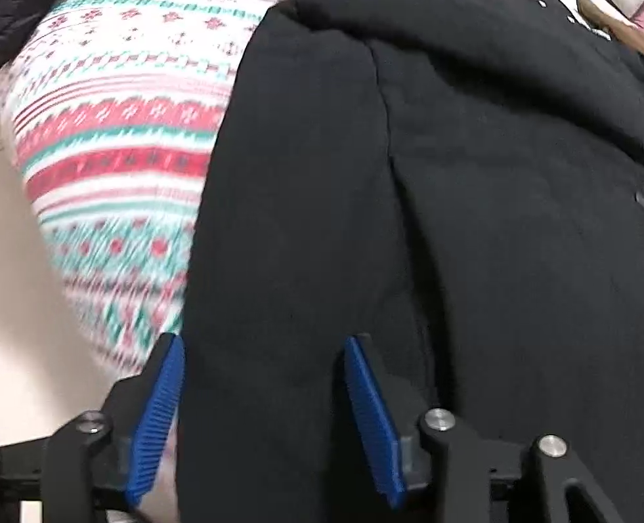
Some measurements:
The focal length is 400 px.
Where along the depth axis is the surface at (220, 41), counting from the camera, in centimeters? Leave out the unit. 20.0
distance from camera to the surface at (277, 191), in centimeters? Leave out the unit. 14.2
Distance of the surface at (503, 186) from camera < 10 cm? No
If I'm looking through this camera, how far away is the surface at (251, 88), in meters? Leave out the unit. 0.161
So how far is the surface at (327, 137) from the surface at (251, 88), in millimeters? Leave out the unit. 40
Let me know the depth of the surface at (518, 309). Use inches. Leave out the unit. 5.4
